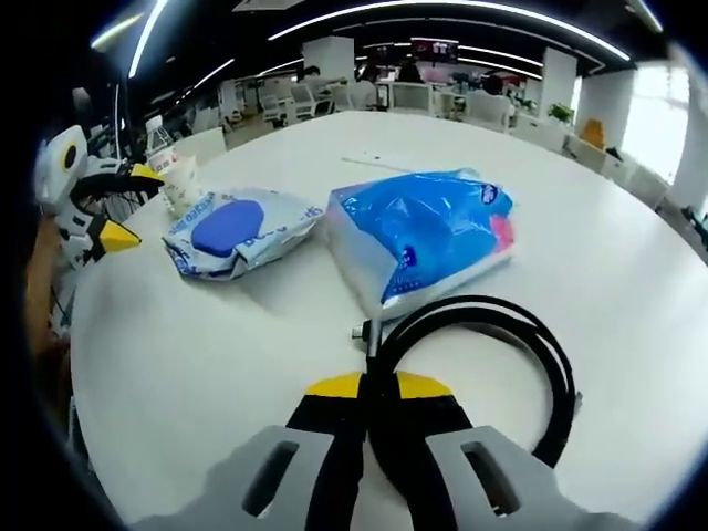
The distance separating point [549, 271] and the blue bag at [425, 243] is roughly 0.15 m.
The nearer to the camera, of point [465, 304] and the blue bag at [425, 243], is the blue bag at [425, 243].
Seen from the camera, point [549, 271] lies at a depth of 0.18 m.
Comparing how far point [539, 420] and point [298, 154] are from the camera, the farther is point [298, 154].
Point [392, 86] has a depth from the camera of 1.98 m.
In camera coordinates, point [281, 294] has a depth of 0.17 m.
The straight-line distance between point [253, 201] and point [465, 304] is 0.23 m.
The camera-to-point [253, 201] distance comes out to 0.22 m.
